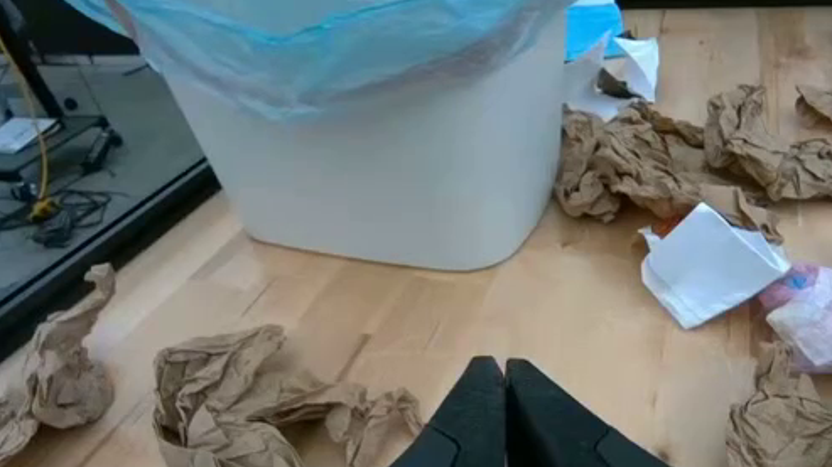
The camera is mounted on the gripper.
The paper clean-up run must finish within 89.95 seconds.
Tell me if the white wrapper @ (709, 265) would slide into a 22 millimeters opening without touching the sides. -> no
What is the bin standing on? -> A light wooden surface
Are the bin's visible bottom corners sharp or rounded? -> Rounded
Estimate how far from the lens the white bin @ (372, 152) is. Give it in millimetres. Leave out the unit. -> 257
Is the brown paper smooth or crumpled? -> Crumpled
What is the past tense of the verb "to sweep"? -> The past tense of "to sweep" is "swept".
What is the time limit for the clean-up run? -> The clean-up run must finish within 89.95 seconds.
